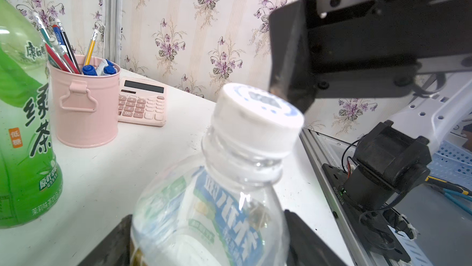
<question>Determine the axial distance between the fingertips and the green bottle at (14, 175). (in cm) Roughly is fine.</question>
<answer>approximately 6 cm</answer>
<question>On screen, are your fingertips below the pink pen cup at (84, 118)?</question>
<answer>yes</answer>
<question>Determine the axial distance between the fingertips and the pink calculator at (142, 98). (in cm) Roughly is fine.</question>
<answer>approximately 35 cm</answer>
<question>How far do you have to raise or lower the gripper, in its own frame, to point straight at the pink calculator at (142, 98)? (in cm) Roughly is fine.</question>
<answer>down 7 cm</answer>
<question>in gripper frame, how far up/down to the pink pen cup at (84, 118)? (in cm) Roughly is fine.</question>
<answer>down 3 cm</answer>
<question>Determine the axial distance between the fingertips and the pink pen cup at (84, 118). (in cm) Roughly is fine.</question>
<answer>approximately 18 cm</answer>
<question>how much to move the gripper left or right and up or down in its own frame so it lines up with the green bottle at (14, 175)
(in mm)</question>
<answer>left 174 mm / down 25 mm</answer>
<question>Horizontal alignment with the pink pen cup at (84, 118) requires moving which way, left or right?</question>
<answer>left</answer>
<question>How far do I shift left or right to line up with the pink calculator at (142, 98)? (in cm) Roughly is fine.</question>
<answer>left 17 cm</answer>
